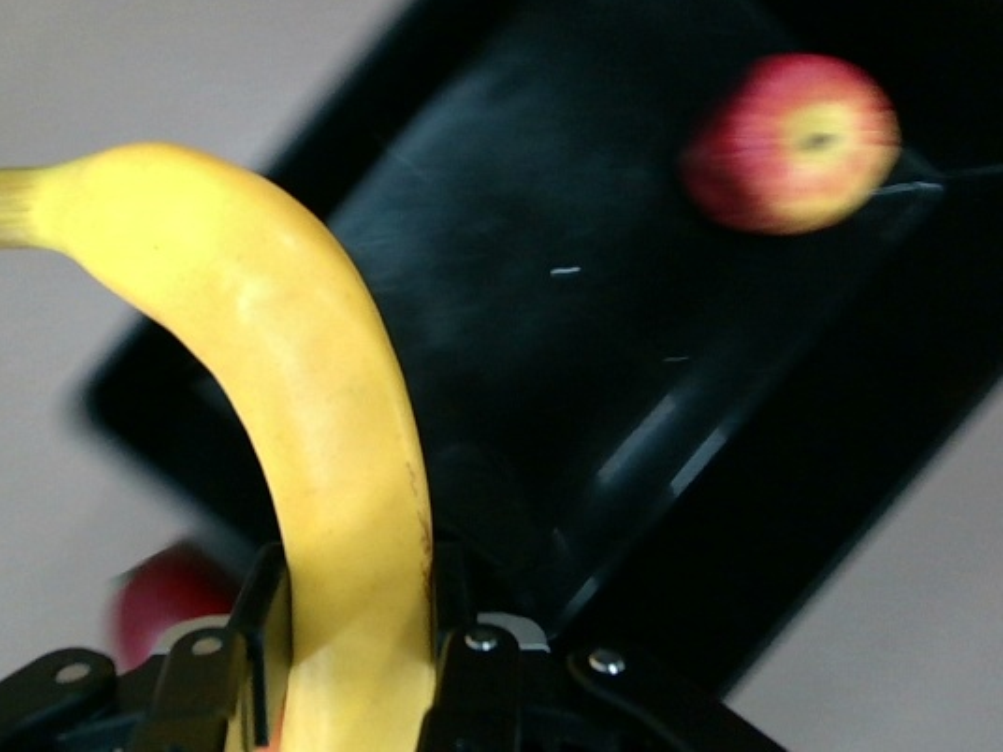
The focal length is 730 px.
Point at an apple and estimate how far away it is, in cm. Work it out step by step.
Location: (801, 143)
Edge pixels: (731, 97), (860, 205)
Size in pixels = √((860 − 731)² + (205 − 97)²) = 168 px
True size ≈ 6.6 cm
Distance = focal length × true size ÷ size in pixels = 730 × 6.6 ÷ 168 = 28.7 cm
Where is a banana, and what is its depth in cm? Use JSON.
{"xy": [189, 236], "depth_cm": 13.2}
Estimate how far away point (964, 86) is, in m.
0.298
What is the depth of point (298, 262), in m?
0.133
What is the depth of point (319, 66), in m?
0.328
